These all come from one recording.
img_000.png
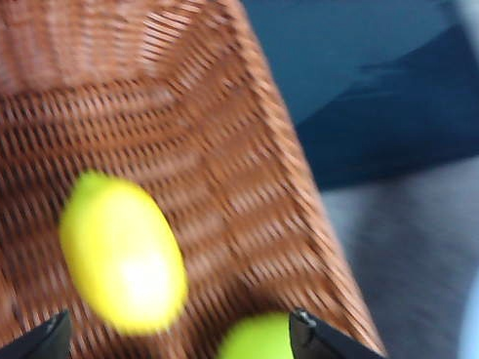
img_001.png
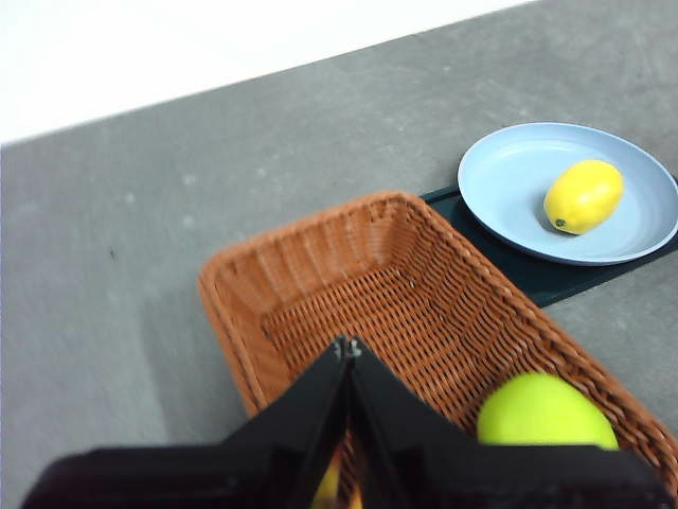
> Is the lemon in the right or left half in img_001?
right
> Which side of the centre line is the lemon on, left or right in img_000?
left
